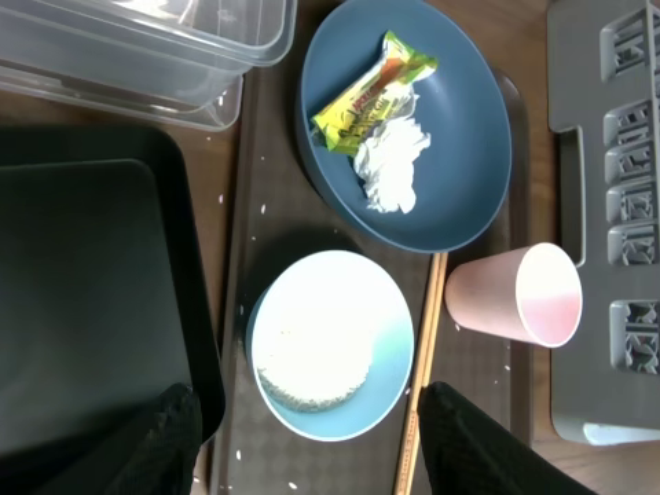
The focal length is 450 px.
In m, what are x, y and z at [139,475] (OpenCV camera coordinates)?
(-0.030, 0.036, 0.069)

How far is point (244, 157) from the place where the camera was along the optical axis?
0.316 meters

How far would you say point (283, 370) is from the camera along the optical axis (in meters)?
0.303

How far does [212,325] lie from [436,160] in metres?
0.251

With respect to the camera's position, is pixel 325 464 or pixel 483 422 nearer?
pixel 483 422

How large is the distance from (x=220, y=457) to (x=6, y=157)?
0.223m

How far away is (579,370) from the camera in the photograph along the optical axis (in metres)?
0.441

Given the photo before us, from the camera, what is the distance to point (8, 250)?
0.787 ft

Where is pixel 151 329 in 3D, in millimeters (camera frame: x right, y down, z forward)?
(-112, 51, 274)

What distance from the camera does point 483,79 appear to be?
0.390 meters

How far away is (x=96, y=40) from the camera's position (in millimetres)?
223

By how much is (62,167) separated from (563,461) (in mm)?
515

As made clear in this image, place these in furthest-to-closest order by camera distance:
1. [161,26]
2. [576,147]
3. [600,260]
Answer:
1. [576,147]
2. [600,260]
3. [161,26]

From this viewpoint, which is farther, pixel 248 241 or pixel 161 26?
pixel 248 241

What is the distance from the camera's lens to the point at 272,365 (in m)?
0.299

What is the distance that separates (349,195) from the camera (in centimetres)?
34.1

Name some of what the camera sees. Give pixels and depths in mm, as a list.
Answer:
- bowl [330,344]: 321 mm
- plate [454,124]: 407 mm

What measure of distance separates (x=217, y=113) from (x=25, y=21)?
0.122m
